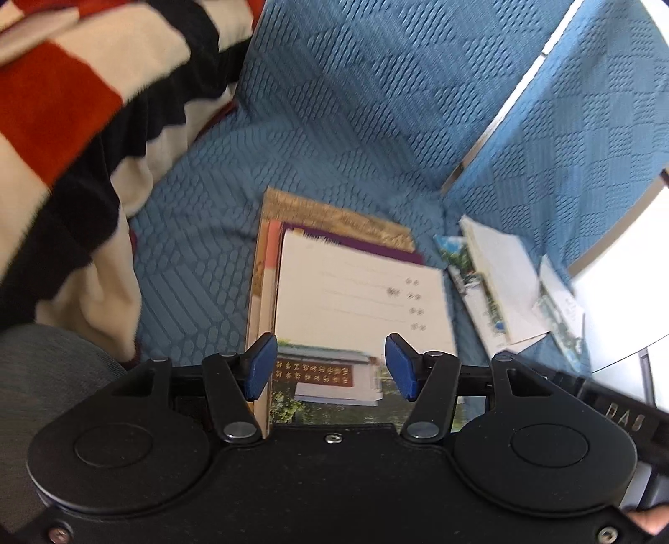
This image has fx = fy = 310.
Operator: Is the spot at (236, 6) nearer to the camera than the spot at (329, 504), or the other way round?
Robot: the spot at (329, 504)
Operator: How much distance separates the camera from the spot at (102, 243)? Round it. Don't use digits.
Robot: seven inches
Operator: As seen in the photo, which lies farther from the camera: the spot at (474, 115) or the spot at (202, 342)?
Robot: the spot at (474, 115)
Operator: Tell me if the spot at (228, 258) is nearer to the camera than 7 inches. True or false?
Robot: false
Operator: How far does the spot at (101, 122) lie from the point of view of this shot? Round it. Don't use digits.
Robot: six inches
